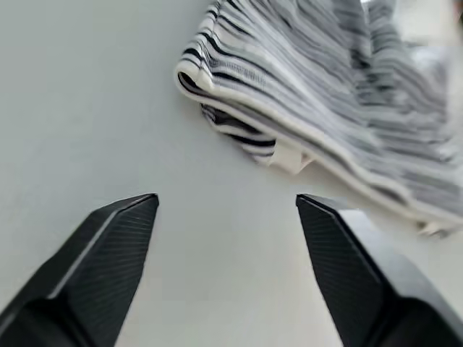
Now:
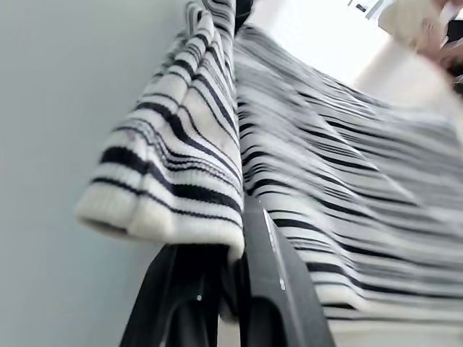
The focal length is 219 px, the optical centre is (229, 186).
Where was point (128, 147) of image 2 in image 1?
moved
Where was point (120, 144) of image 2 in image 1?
moved
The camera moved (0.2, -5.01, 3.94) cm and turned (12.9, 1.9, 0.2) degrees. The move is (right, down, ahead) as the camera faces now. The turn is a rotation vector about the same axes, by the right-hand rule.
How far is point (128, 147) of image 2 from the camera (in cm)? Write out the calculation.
Same point in image 1: it moved, so can't triangulate
Depth ≈ 6.6 cm
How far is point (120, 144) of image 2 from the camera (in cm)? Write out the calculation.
Same point in image 1: it moved, so can't triangulate
Depth ≈ 6.7 cm
